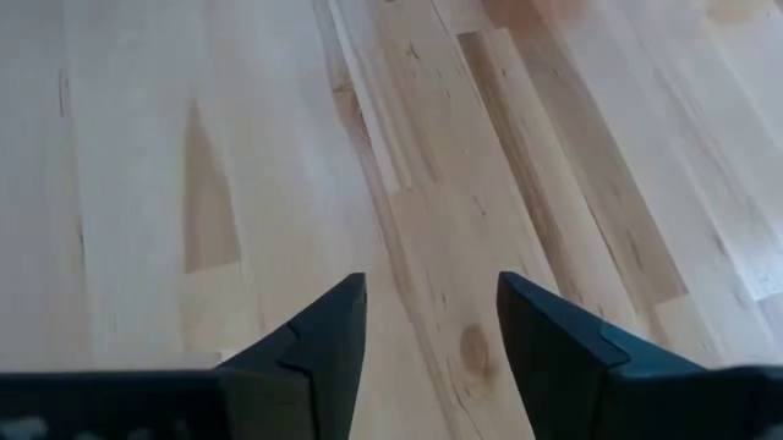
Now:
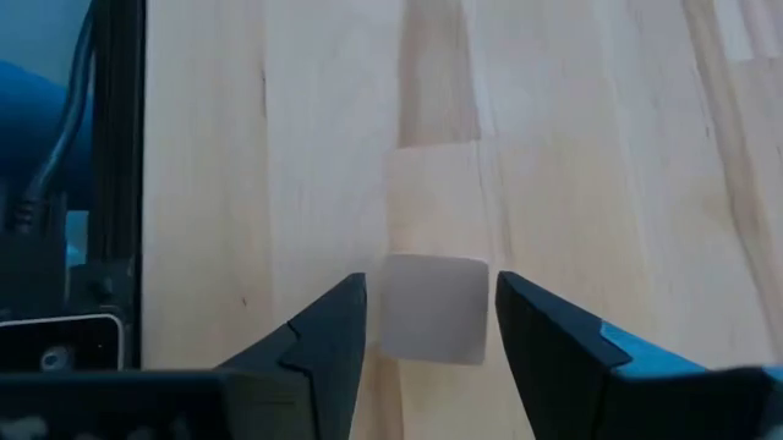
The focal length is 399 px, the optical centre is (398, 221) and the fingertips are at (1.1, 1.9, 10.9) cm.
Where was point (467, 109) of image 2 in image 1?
[232, 240]
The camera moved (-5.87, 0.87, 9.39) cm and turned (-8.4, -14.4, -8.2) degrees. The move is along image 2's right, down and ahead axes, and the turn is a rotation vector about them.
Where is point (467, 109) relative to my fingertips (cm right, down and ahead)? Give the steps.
In image 1: (232, 240)
Lens distortion: small
Corrected for the turn = (232, 240) rotated by (8.4, 14.4, 8.2) degrees = (343, 166)
Disparity in x = 343 - 467 = -124 px
Pixels from centre = 343 - 398 = -55 px
Depth = (focal length · move right - pixels from centre · move ahead) / disparity = (399 · (-5.87) - (-55) · 9.39) / (-124) = (-2342.13 - (-516.45)) / (-124) = -1825.68 / (-124) = 14.7 cm
Right of the camera = (x - centre x) · depth / focal length = (467 - 398) · 14.7 / 399 = 2.5 cm
Down from the camera = (y - centre y) · depth / focal length = (109 - 221) · 14.7 / 399 = -4.1 cm
Offset = (right, down, depth) - fingertips = (2.5, -4.1, 14.7) - (1.1, 1.9, 10.9) = (1.4, -6.0, 3.8) cm
If I closed now, would that point be between the fingertips? no
